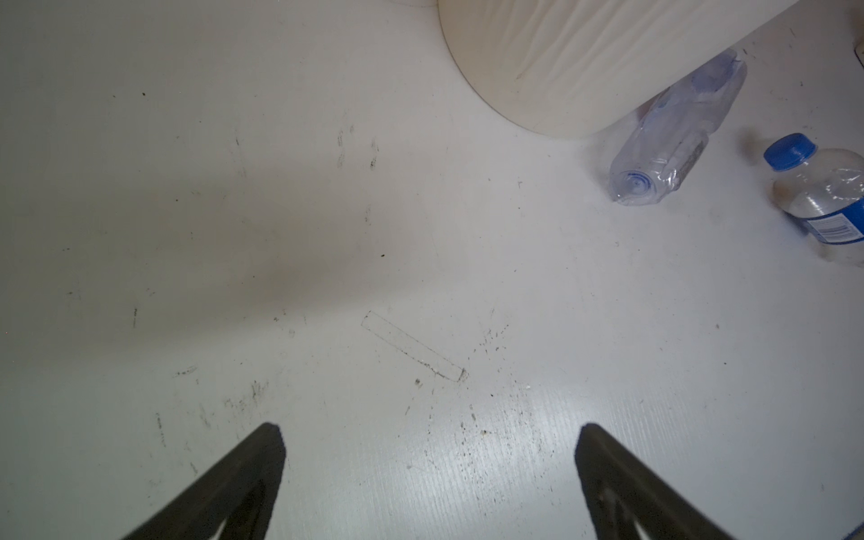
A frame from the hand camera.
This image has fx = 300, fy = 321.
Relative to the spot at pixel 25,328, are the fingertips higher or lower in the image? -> In the image, the fingertips appear lower than the spot at pixel 25,328.
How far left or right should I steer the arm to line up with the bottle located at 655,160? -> It comes to 17.8 cm right.
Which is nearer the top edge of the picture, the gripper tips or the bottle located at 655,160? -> The bottle located at 655,160 is closer to the top edge than the gripper tips.
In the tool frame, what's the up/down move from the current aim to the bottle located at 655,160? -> Shift 5.2 cm up to line up.
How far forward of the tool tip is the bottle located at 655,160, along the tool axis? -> Approx. 18.7 cm.
